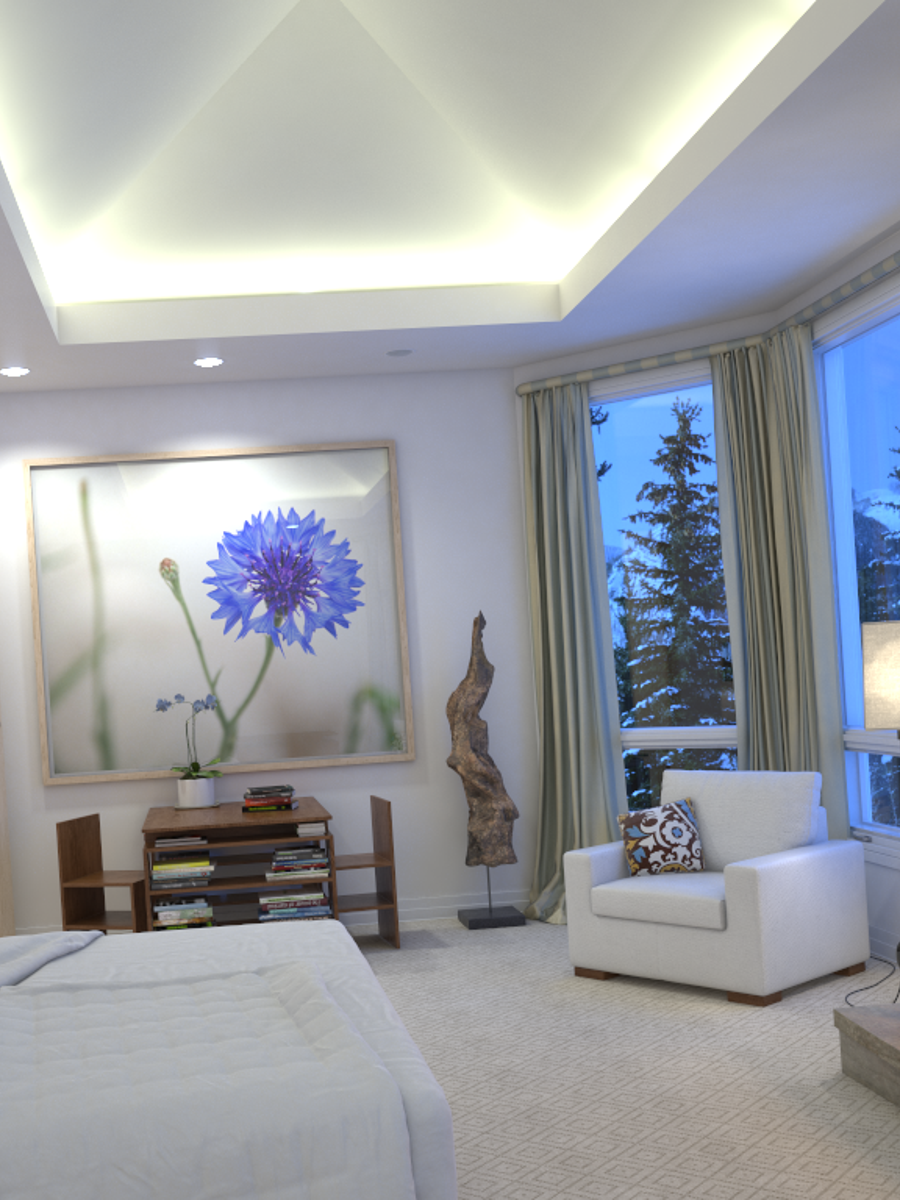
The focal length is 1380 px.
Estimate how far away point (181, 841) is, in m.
5.430
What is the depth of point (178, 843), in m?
5.431
